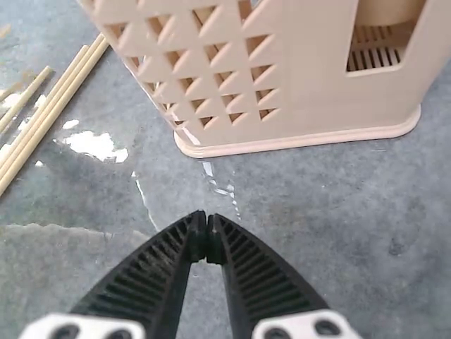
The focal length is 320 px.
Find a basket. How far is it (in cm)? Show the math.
Location: (297, 77)
Edges: (136, 79), (434, 79)
Apparent size = 434 - 136 = 298 px
Physical size: about 13.0 cm
Depth = focal length * physical size / apparent size = 320 * 13.0 / 298 = 14.0 cm
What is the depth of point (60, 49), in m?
0.271
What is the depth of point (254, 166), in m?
0.190
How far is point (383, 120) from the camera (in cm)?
17.0
